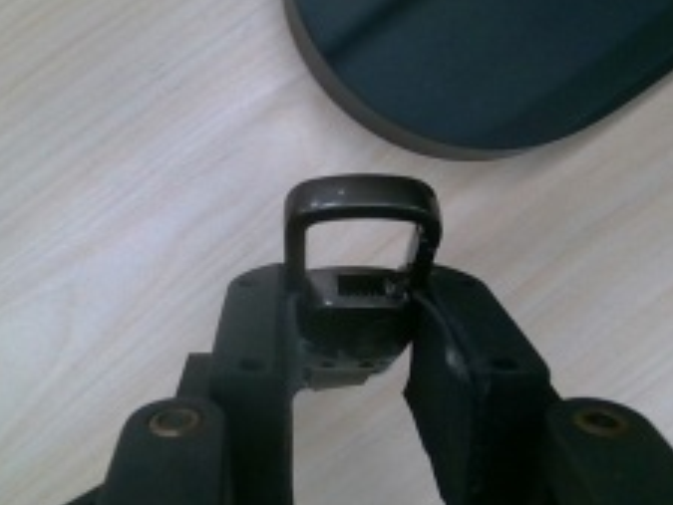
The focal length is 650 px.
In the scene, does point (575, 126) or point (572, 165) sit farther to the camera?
point (572, 165)

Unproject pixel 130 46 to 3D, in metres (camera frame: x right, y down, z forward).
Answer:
(-0.081, -0.080, 0.250)

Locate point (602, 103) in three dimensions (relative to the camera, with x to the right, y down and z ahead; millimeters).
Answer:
(105, -59, 267)

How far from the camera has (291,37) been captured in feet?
0.843

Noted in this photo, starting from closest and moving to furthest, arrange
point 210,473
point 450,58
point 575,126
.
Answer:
point 210,473, point 575,126, point 450,58

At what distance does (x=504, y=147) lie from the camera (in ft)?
0.780

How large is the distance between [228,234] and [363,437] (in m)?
0.097

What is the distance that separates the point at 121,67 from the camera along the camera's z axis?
25.0cm

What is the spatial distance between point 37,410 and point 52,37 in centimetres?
14.6

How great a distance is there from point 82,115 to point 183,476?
0.219 meters

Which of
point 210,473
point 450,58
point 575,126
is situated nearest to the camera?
point 210,473

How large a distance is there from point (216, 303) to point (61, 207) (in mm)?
71

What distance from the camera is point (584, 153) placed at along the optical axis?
27.0cm

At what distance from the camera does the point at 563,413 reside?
74 mm

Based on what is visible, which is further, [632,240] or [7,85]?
[632,240]

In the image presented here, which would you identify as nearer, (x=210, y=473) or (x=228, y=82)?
(x=210, y=473)

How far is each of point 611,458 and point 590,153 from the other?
22.5cm

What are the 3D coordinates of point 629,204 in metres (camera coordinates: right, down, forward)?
(0.118, -0.019, 0.271)

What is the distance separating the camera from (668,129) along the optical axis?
0.273m

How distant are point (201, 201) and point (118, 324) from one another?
58mm

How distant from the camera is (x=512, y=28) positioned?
0.267 metres

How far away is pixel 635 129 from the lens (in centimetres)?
27.2

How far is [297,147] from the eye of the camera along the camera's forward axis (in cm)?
25.7
